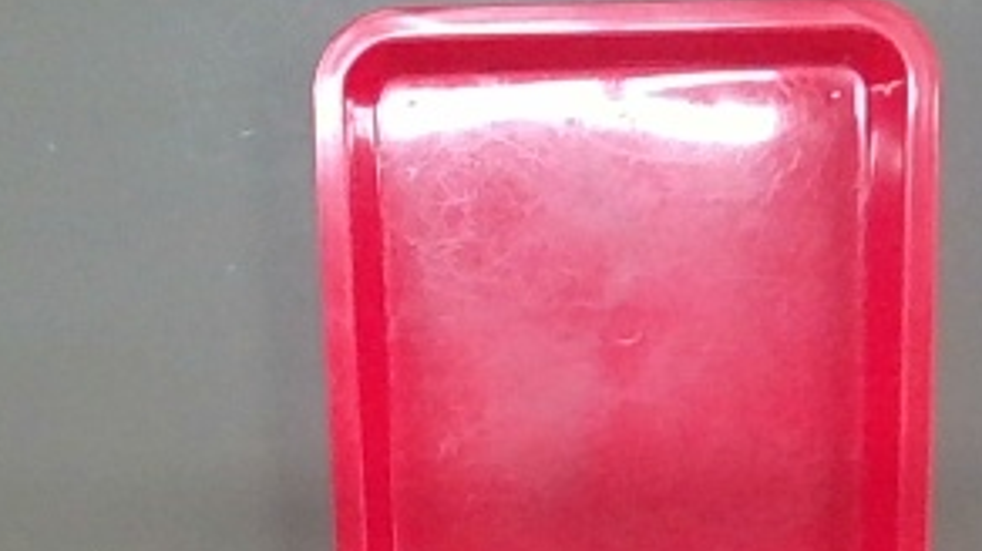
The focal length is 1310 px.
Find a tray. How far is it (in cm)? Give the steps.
Location: (633, 230)
Opposite edges: (332, 385), (931, 371)
Size in the image = sqrt((931 - 332)**2 + (385 - 371)**2) = 599 px
True size ~ 26.1 cm
Distance = focal length * true size / size in the image = 1310 * 26.1 / 599 = 57.1 cm
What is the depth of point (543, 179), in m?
0.58
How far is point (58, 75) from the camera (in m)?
0.57
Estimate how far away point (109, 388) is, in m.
0.60
